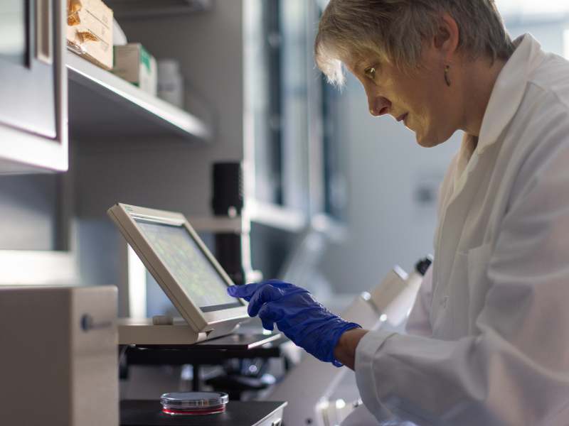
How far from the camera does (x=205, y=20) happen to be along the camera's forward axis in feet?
6.68

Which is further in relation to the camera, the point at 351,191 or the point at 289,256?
the point at 351,191

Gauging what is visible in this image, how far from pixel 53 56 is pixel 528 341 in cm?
77

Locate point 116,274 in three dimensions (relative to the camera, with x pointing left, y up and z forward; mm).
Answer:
(517, -189, 2170)

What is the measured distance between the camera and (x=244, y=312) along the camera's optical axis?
1.40 meters

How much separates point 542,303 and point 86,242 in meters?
1.43

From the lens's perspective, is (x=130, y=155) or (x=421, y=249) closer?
(x=130, y=155)

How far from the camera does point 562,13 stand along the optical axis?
198 inches

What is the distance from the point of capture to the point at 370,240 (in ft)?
17.3

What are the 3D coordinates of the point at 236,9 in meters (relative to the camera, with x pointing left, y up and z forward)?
(0.14, 0.58, 2.01)

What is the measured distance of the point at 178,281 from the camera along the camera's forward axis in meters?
1.15

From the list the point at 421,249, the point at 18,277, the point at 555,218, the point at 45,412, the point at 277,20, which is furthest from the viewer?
the point at 421,249

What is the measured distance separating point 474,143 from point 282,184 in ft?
6.16

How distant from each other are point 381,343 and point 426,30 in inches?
21.3

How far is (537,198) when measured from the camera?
3.27ft

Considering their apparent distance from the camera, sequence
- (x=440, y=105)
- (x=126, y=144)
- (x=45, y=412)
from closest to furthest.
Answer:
(x=45, y=412)
(x=440, y=105)
(x=126, y=144)

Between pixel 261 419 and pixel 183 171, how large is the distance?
1028mm

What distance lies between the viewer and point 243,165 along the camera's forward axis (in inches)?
76.9

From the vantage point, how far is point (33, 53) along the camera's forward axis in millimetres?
946

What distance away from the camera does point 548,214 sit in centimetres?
98

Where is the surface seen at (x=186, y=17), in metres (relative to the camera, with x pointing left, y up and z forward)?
(0.28, 0.57, 2.05)

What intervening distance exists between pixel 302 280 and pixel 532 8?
8.49ft

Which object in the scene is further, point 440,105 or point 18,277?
point 18,277
